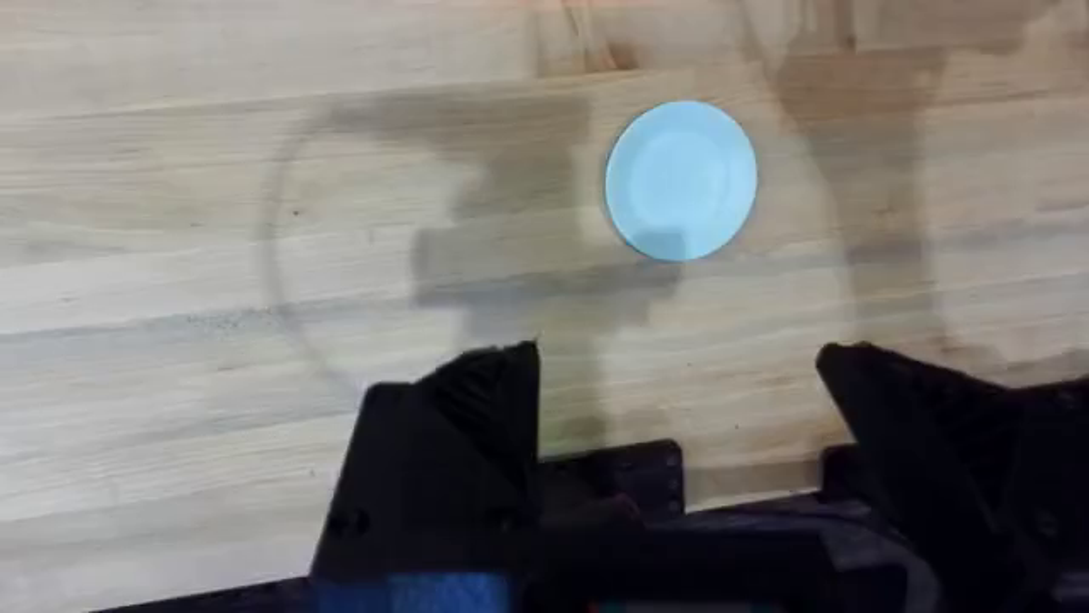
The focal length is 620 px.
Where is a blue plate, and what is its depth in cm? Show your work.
Pixel: (683, 159)
Edges: (681, 101), (681, 259)
Size in the image = 259 − 101 = 158 px
Physical size ≈ 11.4 cm
Depth = focal length × physical size ÷ size in the image = 620 × 11.4 ÷ 158 = 44.7 cm
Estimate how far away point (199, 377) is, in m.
0.451
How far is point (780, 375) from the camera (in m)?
0.512
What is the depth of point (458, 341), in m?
0.470
